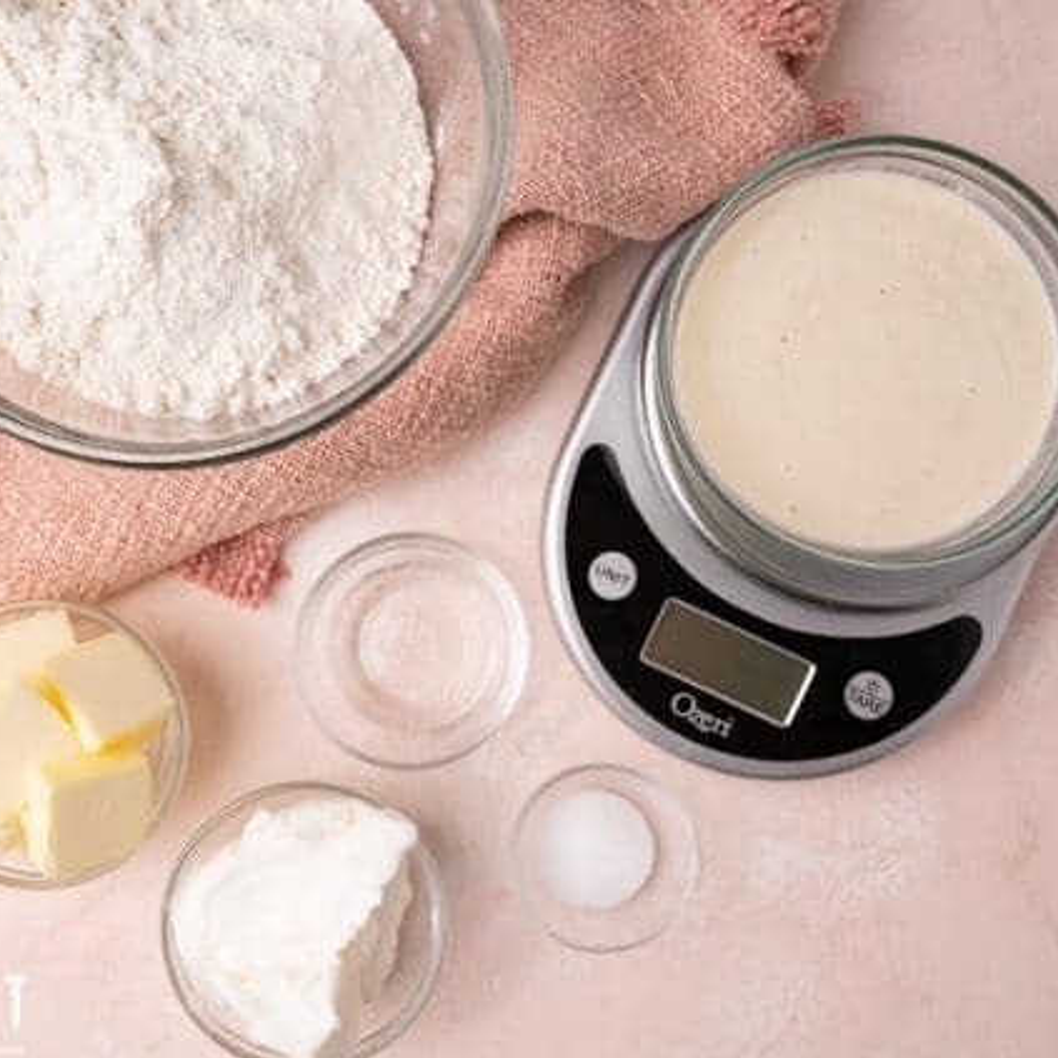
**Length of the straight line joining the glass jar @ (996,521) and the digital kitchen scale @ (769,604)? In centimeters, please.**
9.1

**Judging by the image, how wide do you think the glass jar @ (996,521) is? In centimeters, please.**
15.1

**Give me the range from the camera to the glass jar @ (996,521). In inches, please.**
27.8

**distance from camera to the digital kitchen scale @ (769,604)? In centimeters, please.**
76.2

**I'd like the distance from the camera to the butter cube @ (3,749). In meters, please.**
0.728

